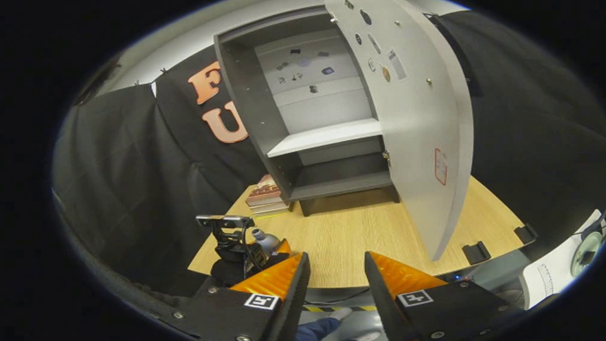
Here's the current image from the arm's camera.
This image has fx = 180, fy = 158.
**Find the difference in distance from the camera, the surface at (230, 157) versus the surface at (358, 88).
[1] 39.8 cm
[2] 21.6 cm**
[1]

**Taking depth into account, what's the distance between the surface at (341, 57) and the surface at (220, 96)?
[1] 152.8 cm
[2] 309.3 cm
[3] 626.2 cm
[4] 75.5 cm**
[4]

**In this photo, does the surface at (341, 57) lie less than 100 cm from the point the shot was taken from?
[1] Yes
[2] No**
[1]

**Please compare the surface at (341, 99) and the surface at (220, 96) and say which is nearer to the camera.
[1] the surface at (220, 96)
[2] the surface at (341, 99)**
[2]

